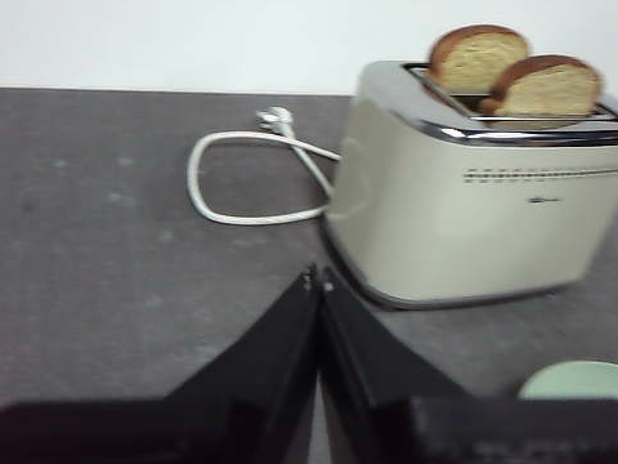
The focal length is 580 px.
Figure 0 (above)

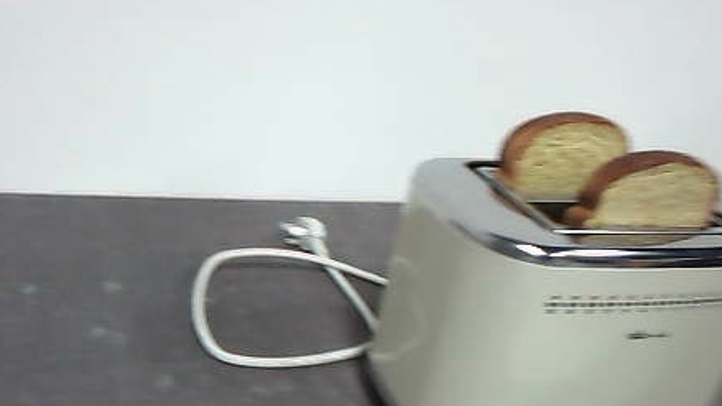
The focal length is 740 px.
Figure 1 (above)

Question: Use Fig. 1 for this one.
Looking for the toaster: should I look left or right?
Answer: right

